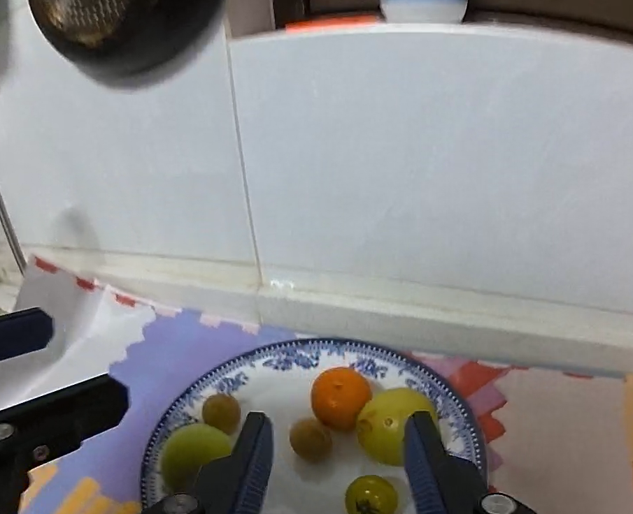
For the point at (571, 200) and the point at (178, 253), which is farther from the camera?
It's the point at (178, 253).
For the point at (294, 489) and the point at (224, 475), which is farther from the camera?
It's the point at (294, 489).
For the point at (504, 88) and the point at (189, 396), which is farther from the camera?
It's the point at (189, 396).
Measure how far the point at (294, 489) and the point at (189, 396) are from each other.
They're about 11.0cm apart.
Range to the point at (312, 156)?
Looks like 29.9cm.
